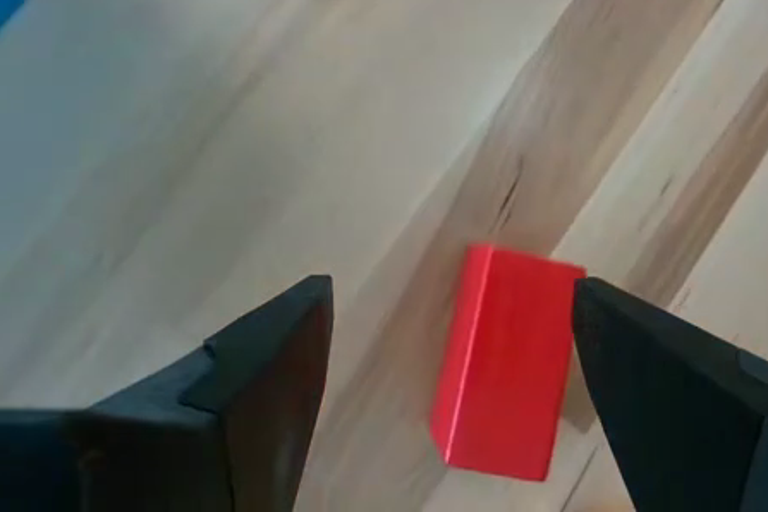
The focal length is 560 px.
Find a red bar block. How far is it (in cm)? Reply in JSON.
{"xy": [505, 358], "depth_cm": 15.2}
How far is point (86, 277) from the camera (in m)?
0.162
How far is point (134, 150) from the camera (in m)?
0.165
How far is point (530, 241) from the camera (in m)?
0.179
